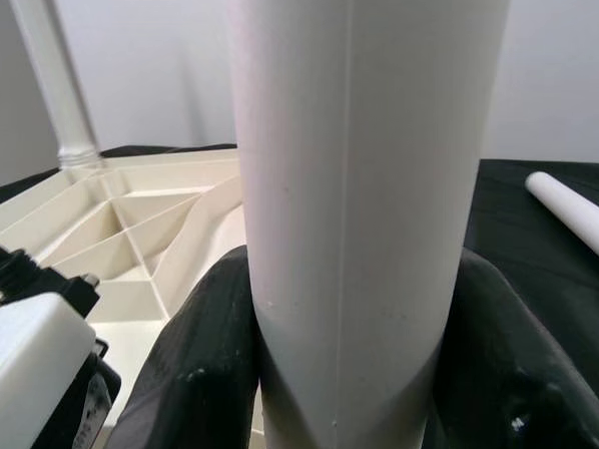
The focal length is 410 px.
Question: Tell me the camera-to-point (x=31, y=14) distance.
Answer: roughly 18.9 inches

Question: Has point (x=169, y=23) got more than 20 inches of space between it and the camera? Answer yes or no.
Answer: yes

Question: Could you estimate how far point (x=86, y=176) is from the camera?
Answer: roughly 21.5 inches

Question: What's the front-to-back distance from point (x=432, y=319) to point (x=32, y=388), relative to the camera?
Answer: roughly 1.2 inches

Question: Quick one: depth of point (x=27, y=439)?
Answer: roughly 3.4 inches

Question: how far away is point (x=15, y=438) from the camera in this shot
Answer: roughly 3.3 inches

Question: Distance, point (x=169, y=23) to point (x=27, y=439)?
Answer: roughly 25.6 inches

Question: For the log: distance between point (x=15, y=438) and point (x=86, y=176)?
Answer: roughly 20.7 inches

